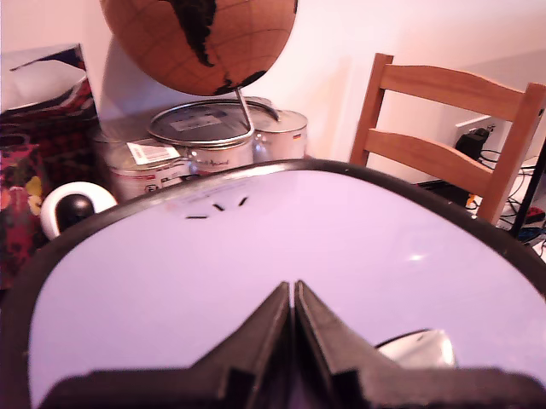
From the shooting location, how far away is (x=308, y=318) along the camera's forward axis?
102 mm

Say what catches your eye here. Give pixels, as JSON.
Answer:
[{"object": "pale glare", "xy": [415, 257]}]

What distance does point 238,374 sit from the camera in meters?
0.063

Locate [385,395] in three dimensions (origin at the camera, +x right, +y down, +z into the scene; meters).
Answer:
(0.015, 0.026, 0.052)

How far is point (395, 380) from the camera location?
0.055 meters

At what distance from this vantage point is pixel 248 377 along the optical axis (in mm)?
70

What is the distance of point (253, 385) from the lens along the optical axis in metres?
0.072

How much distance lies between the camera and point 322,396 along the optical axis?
83 millimetres

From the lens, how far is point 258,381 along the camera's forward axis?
7.5cm

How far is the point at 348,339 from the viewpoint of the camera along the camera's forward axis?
9.0 cm

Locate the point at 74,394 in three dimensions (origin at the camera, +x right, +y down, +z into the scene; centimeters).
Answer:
(-2.8, 2.7, 5.5)
